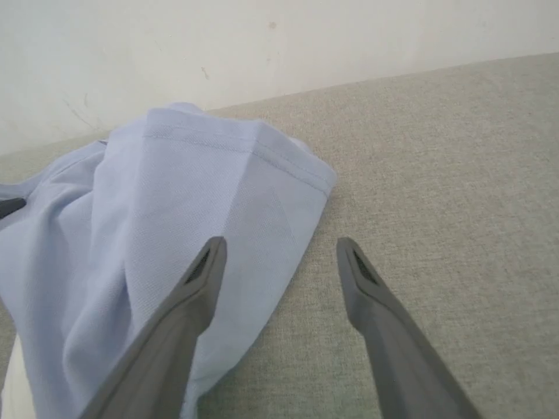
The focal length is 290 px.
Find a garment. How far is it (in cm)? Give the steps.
Location: (194, 176)
Endpoints: (19, 335), (330, 189)
Apparent size = sqrt((330 - 19)^2 + (335 - 189)^2) = 344 px
Actual size: about 18.8 cm
Distance from the camera = focal length * actual size / apparent size = 290 * 18.8 / 344 = 15.8 cm
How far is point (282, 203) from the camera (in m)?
0.160
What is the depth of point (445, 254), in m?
0.169
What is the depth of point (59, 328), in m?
0.146
